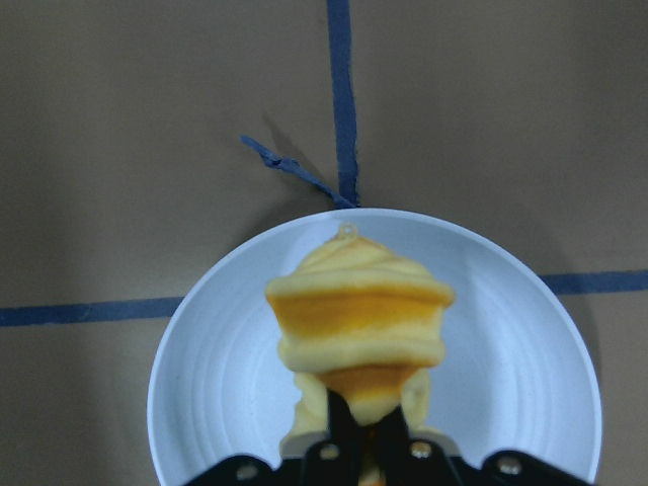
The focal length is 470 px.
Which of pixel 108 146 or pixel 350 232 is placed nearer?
pixel 350 232

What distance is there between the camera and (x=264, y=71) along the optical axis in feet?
0.712

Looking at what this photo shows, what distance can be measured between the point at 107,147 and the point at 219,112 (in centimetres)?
5.8

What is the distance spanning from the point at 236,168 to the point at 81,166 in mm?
78

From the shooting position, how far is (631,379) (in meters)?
0.224

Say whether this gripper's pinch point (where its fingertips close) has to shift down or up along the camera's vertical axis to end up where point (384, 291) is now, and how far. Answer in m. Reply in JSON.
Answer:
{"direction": "up", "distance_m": 0.044}

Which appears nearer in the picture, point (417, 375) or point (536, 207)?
point (417, 375)

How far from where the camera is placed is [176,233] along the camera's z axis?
23.3 cm

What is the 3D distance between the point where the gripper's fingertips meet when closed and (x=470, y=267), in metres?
0.085

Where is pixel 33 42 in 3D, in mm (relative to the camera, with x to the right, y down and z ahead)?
(-140, -96, 224)

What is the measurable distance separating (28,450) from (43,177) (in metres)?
0.152

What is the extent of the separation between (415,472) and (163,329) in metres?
0.172

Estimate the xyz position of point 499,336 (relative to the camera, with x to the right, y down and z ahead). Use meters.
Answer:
(0.081, 0.044, 0.220)

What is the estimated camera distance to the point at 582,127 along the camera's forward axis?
20.9 cm

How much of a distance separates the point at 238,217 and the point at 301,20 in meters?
0.095

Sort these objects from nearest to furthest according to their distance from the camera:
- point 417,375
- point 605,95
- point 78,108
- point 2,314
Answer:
1. point 417,375
2. point 605,95
3. point 78,108
4. point 2,314

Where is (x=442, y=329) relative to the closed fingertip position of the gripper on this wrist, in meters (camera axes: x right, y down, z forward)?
(0.044, -0.016, 0.064)

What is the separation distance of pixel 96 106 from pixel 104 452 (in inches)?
7.18

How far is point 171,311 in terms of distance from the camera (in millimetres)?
240

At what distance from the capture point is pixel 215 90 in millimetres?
220

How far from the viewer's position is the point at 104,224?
235 mm

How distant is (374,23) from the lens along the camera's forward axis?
0.688ft

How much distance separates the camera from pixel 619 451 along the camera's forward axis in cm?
23.0

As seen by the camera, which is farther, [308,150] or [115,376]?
[115,376]

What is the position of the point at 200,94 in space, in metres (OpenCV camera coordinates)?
(-0.059, -0.070, 0.221)

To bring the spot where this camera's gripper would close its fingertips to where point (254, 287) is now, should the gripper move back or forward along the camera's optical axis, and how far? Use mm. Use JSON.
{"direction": "forward", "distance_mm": 58}

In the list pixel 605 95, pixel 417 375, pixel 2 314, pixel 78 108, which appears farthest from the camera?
pixel 2 314
